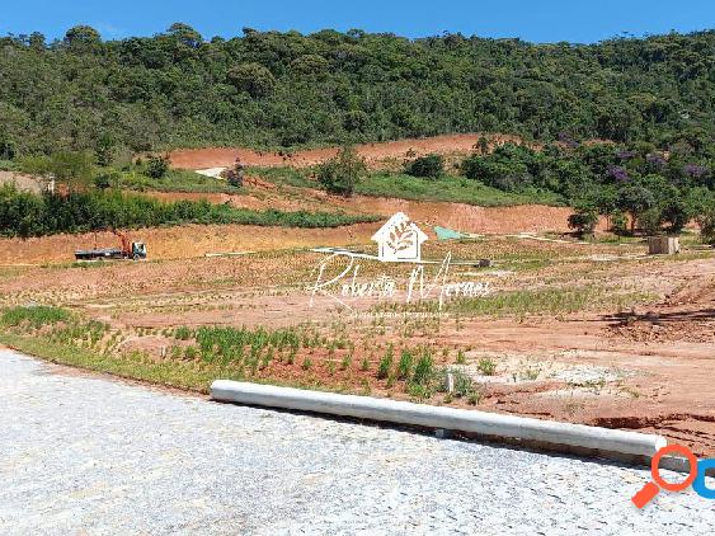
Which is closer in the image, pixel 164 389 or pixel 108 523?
pixel 108 523

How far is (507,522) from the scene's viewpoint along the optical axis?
17.4 ft

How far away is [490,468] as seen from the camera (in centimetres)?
661

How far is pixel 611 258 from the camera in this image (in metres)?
35.7

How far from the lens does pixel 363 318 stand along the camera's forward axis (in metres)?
18.8

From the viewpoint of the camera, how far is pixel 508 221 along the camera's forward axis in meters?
60.6

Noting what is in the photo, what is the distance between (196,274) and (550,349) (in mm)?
23550

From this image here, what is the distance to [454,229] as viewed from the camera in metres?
57.2

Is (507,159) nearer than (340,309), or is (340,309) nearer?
(340,309)

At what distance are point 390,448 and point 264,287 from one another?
22.6 meters

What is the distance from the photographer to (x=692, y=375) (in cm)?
960

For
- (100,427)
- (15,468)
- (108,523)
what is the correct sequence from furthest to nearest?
(100,427) → (15,468) → (108,523)

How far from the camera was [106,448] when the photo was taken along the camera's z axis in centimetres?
777

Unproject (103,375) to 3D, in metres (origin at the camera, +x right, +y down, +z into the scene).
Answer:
(-3.95, 1.67, 12.29)

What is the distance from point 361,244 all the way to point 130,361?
3272 centimetres

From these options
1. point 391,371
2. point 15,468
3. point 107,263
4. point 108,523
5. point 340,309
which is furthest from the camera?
point 107,263

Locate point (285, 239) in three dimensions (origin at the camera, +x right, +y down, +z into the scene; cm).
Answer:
(-433, -172, 4673)

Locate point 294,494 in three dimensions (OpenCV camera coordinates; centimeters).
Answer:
(-50, 180, 616)

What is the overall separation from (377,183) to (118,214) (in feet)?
86.1

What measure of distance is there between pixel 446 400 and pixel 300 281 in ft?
74.9

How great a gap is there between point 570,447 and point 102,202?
41.9 meters

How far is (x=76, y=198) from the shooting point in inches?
1759

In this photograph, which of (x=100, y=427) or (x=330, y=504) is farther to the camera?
(x=100, y=427)
